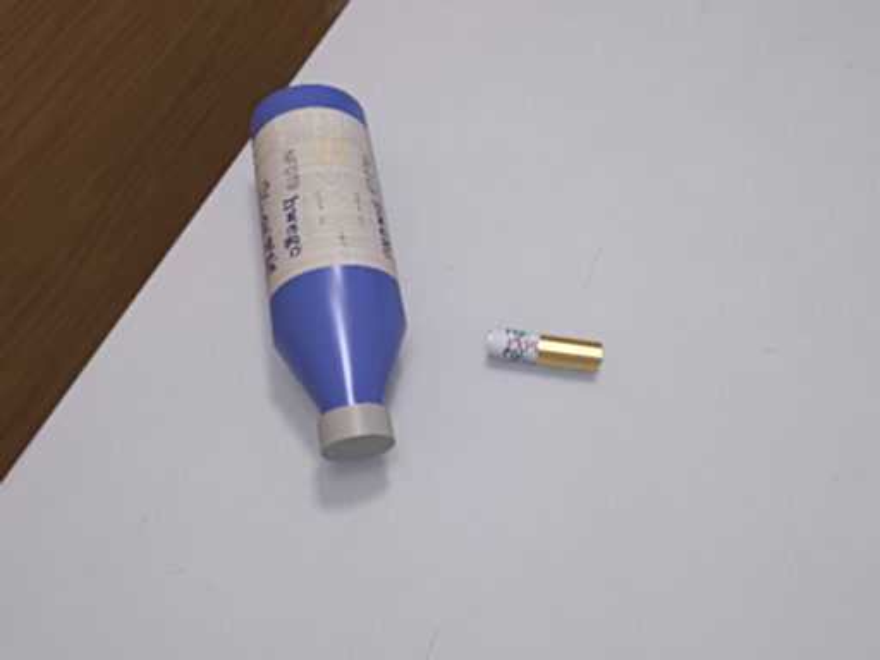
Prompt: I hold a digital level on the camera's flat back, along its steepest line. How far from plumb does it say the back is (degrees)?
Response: 63 deg

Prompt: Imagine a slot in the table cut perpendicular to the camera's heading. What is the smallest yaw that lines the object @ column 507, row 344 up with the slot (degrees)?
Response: 10 deg

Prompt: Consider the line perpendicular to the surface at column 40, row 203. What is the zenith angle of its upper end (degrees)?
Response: 90 deg

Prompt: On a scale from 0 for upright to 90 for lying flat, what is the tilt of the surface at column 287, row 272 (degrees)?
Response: 56 deg

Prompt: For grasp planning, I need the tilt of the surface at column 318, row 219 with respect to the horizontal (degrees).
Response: 0 deg

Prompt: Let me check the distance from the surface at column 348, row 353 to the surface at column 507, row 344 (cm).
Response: 7.7 cm

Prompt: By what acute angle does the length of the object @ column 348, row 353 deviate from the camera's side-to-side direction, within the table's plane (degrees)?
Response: 79 deg

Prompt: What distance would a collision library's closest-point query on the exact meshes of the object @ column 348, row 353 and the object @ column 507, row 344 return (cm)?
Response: 3.8 cm

